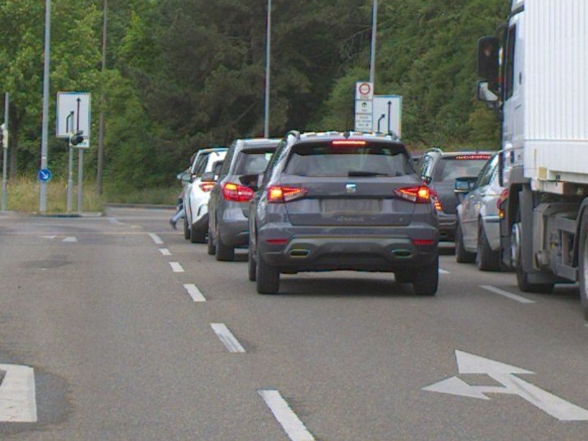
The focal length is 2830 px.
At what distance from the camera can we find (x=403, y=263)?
26.0 m

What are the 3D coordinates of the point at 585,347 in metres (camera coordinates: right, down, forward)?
(2.08, 0.90, 20.43)

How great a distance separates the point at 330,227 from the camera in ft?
85.3

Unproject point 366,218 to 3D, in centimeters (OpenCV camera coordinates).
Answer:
(66, -2, 2591)

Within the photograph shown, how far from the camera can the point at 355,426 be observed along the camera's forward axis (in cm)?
1455

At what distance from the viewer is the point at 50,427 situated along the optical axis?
1438 centimetres

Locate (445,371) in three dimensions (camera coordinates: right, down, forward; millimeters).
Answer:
(959, 952, 18120)

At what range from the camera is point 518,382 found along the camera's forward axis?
17275 millimetres

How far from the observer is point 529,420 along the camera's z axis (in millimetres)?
15011

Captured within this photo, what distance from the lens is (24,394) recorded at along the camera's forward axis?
638 inches

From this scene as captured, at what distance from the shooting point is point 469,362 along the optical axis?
18766mm

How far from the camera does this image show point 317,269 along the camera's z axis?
87.7ft
